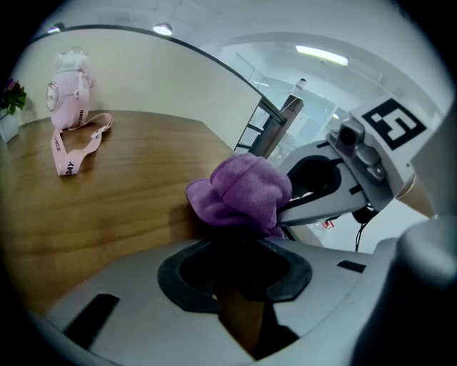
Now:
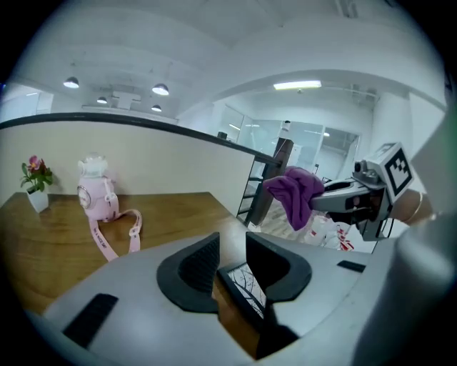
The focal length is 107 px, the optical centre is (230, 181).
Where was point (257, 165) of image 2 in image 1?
[260, 113]
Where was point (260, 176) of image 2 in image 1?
[261, 128]
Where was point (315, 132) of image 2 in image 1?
[325, 109]
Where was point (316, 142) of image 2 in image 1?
[323, 119]
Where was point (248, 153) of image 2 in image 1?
[254, 90]
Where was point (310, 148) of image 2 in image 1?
[316, 123]
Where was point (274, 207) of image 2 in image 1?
hidden
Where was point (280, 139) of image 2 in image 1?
[290, 96]
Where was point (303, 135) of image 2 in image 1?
[313, 106]
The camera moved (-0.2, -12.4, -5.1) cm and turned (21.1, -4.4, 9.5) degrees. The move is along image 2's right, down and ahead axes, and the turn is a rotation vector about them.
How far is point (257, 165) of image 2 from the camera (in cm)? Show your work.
Match in image 1: (260, 113)
Lens distortion: too large to triangulate
Depth by eye ≈ 98.9 cm
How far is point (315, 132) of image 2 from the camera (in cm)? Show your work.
Match in image 1: (325, 109)
Lens distortion: too large to triangulate
Depth by eye ≈ 240.6 cm
